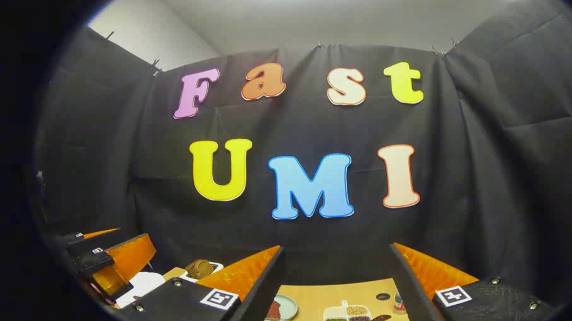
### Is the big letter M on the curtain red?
No, the letter M is blue.

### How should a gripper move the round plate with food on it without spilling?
Grip it gently by the rim and keep it level while moving it slowly.

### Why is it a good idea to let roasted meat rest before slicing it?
Resting lets the juices settle back into the meat so that less runs out when it is cut.

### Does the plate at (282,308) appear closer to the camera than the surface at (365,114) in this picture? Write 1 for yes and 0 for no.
1

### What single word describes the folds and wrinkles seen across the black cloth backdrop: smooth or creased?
Creased

